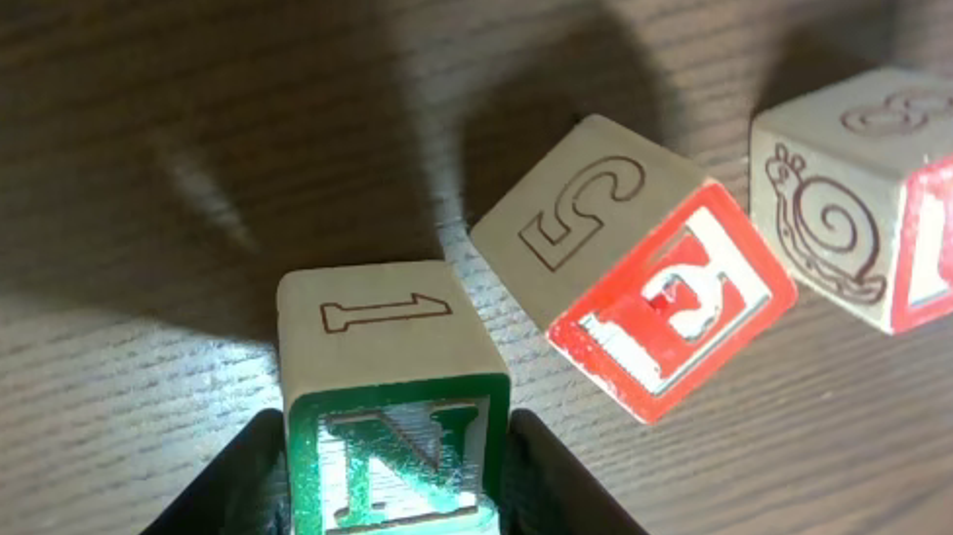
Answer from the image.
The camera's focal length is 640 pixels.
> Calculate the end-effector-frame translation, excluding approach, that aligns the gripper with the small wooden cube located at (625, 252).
Pointing the fingers straight at the small wooden cube located at (625, 252) calls for a shift of 3.2 centimetres to the right and 3.3 centimetres up.
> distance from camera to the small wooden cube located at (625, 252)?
The range from the camera to the small wooden cube located at (625, 252) is 8.1 centimetres.
